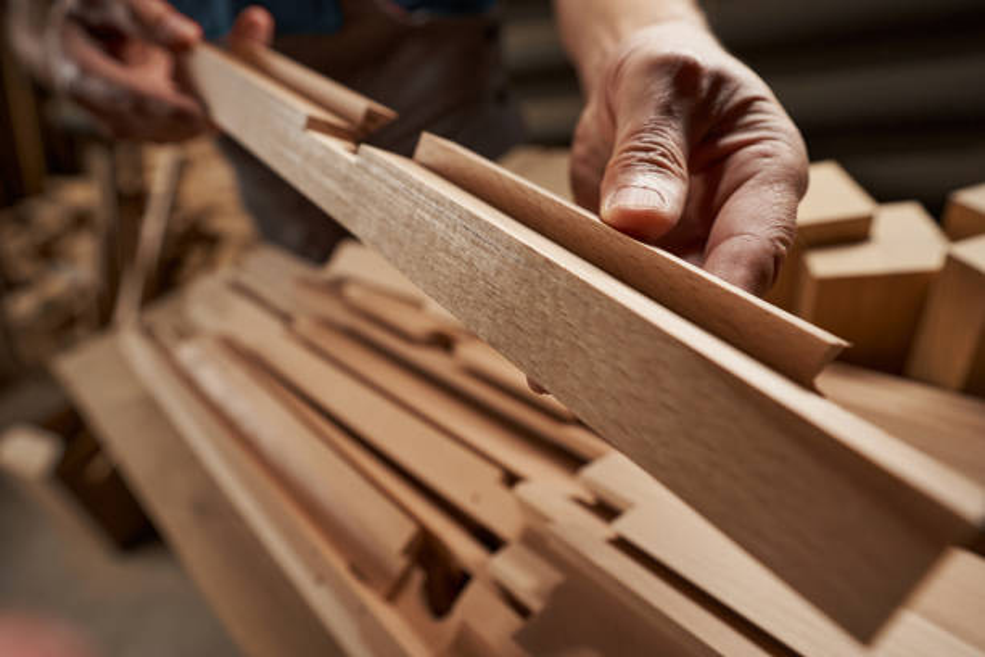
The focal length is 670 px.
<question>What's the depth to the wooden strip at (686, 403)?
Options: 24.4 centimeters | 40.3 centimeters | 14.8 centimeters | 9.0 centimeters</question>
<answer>24.4 centimeters</answer>
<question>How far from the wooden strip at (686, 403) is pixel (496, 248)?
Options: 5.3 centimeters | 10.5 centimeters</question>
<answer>10.5 centimeters</answer>
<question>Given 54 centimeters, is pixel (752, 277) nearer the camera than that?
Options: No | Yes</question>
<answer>Yes</answer>
